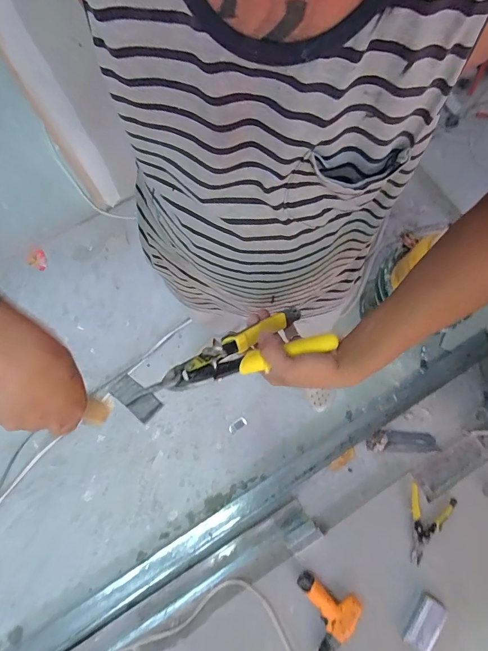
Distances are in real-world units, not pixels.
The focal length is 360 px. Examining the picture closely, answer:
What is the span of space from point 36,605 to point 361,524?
1.082 meters

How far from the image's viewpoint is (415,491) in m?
1.231

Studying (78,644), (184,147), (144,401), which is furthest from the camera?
(78,644)

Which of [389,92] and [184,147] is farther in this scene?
[184,147]

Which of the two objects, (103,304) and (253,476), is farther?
(103,304)

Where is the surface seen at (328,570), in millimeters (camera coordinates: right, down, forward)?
(268, 781, 1149)

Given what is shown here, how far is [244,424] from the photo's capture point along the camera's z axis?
1.309m

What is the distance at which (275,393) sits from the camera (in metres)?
1.354

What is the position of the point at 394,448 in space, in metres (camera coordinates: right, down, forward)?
(0.537, 0.439, 1.283)

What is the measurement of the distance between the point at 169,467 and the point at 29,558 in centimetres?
52.5

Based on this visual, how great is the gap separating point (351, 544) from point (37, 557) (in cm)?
103.2

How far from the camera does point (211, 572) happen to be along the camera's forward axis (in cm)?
118.6

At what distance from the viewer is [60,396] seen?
337mm

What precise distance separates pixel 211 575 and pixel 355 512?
0.519m

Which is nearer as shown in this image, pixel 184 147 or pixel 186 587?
pixel 184 147

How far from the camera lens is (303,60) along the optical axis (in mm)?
212

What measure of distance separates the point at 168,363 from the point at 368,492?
84.6 cm

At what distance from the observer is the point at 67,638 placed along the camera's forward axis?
3.704 feet

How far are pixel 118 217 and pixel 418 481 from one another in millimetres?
1531

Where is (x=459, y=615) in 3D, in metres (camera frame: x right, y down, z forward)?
(0.671, 0.902, 1.123)

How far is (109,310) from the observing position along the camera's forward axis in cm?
142.5

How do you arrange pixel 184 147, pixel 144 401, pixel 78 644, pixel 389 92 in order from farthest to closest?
1. pixel 78 644
2. pixel 144 401
3. pixel 184 147
4. pixel 389 92

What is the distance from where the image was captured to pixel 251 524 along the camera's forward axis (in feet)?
3.992
